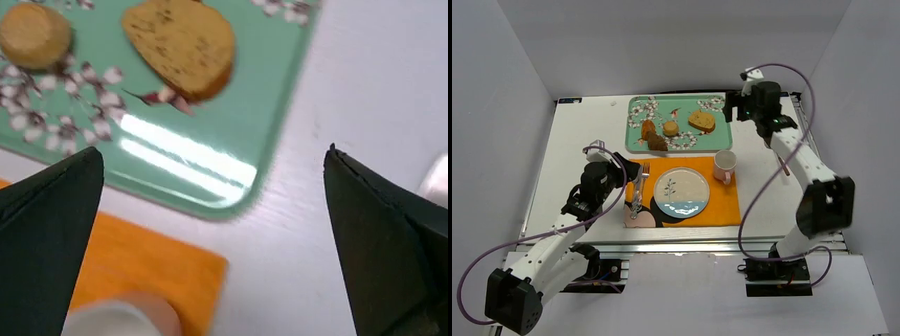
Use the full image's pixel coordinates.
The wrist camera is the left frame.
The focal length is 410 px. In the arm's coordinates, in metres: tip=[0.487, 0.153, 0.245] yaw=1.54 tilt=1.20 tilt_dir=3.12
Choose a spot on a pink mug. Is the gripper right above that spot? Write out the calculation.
Pink mug: pixel (120, 328)
Spot straight below the gripper: (227, 209)
Error right in the picture: about -0.062 m
Error up in the picture: about -0.080 m
Picture right, in the arm's axes = (cos(yaw), sin(yaw)) = (cos(1.54), sin(1.54)) = (0.031, 1.000)
Picture up, in the arm's axes = (-sin(yaw), cos(yaw)) = (-1.000, 0.031)
Move = error right * picture right + error up * picture up = -0.062 * (0.031, 1.000) + (-0.080) * (-1.000, 0.031) = (0.078, -0.064) m
Target = tip + move = (0.487, 0.153) + (0.078, -0.064) = (0.565, 0.089) m
Distance to move = sqrt(0.078^2 + (-0.064)^2) = 0.101 m
Lined up (within 0.02 m)? 0.101 >= 0.02, so no
